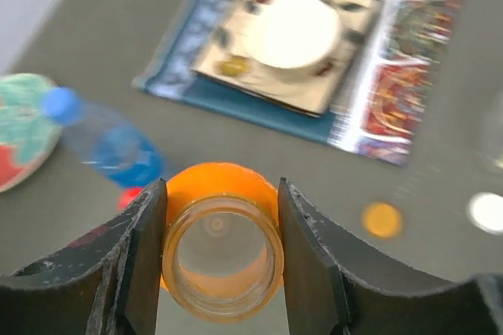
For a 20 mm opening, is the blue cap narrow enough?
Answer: No
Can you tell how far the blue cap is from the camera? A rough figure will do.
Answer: 368 mm
